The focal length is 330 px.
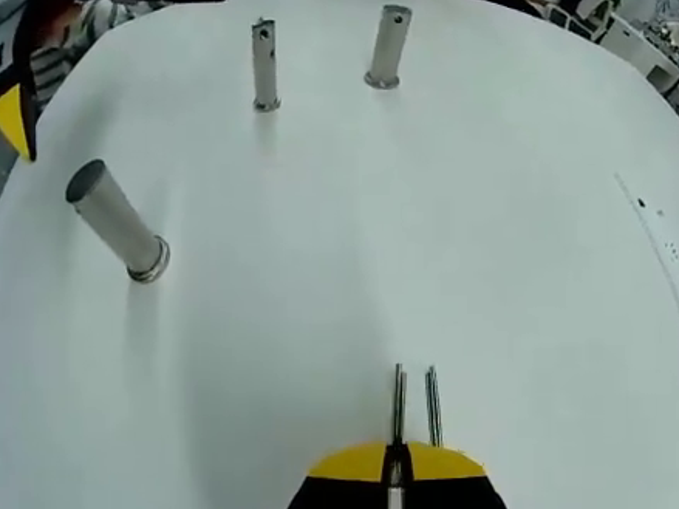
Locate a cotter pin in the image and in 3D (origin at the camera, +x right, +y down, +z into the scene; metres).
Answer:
(399, 401), at (0.025, 0.061, 0.125)

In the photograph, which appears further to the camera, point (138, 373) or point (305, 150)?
point (305, 150)

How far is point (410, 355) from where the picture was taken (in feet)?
0.45

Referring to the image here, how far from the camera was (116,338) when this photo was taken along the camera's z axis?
0.13m

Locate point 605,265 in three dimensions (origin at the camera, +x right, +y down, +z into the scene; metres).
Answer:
(0.177, 0.001, 0.168)

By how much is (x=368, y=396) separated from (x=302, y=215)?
9.3 centimetres

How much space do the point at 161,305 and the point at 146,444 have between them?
6.6cm

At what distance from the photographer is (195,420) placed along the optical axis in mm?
117

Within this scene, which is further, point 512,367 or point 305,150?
point 305,150

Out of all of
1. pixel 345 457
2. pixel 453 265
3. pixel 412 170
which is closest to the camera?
pixel 345 457

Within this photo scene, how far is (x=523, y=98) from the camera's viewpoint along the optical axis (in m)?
0.25

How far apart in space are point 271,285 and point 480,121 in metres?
0.19

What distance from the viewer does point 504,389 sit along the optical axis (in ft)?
0.42

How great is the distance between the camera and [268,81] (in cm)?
18.6

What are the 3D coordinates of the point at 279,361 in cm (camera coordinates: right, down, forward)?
(-2.6, 4.4, 13.2)

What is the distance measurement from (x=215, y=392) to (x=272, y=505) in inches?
2.10

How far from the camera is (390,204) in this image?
0.17 m

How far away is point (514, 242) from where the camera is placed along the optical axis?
0.17 meters
